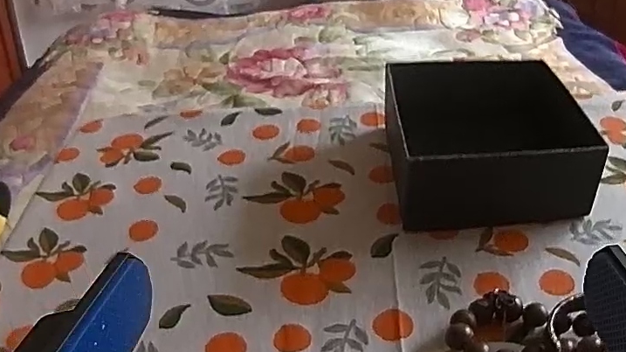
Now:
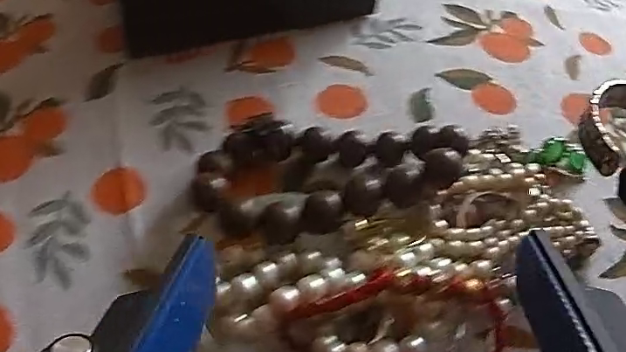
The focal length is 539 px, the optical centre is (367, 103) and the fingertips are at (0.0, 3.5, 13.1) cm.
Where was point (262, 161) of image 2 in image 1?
[498, 321]
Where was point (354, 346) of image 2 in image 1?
out of view
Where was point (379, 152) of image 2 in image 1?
[577, 325]
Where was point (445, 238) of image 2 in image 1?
out of view
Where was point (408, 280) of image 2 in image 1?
out of view
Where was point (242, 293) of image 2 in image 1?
out of view
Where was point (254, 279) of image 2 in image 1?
out of view
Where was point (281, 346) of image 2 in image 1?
out of view
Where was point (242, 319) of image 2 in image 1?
out of view
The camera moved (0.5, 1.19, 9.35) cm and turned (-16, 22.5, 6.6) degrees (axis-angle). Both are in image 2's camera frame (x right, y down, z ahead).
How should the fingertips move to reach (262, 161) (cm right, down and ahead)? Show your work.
Same point in image 1: (498, 321)
Lens distortion: too large to triangulate
Depth by eye ≈ 19.0 cm
Right of the camera = (x - centre x) · depth / focal length = (262 - 367) · 19.0 / 539 = -3.7 cm
Down from the camera = (y - centre y) · depth / focal length = (161 - 103) · 19.0 / 539 = 2.0 cm
Offset = (right, down, depth) - fingertips = (-3.7, 2.0, 19.0) - (0.0, 3.5, 13.1) = (-3.7, -1.5, 5.9) cm
Between the fingers? no
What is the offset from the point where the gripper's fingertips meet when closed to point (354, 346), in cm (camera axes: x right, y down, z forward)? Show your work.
Same point in image 1: out of view, so can't triangulate
Depth by eye ≈ 13.3 cm
Right of the camera ≈ -0.4 cm
Down from the camera ≈ 6.5 cm
Offset = (right, down, depth) - fingertips = (-0.4, 6.5, 13.3) - (0.0, 3.5, 13.1) = (-0.4, 3.0, 0.2) cm
Between the fingers? no
